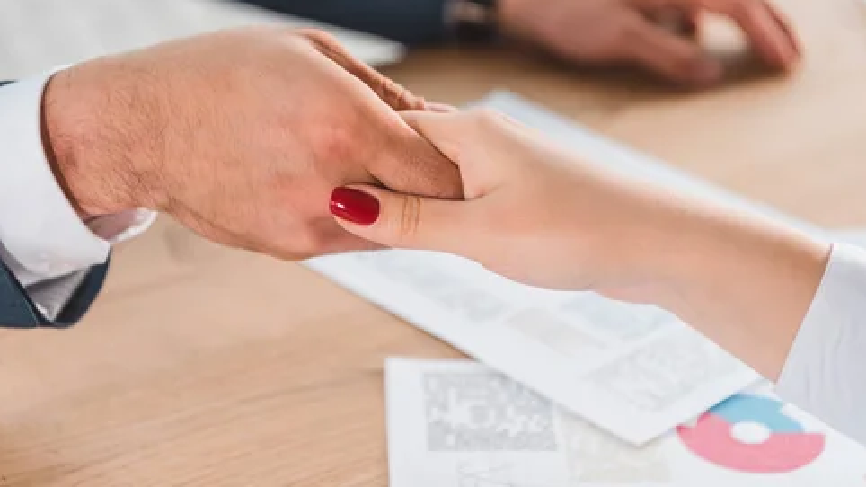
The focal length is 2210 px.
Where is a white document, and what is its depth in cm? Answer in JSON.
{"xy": [557, 324], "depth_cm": 108.0}
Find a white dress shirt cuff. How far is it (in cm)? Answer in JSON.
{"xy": [36, 200], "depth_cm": 100.9}
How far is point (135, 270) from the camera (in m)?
1.118
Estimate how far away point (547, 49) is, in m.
1.366
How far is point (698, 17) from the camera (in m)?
1.378
